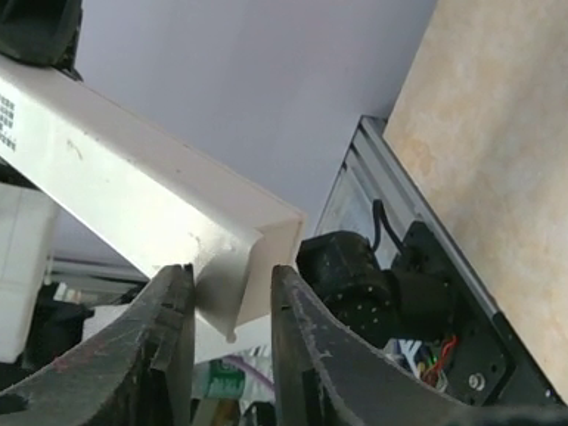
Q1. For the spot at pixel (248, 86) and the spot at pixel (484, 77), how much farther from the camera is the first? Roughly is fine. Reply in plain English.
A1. About 7 in.

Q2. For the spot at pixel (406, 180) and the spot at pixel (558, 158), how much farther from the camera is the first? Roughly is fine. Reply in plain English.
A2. About 8 in.

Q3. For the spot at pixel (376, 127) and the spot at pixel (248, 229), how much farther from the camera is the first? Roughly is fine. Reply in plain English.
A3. About 26 in.

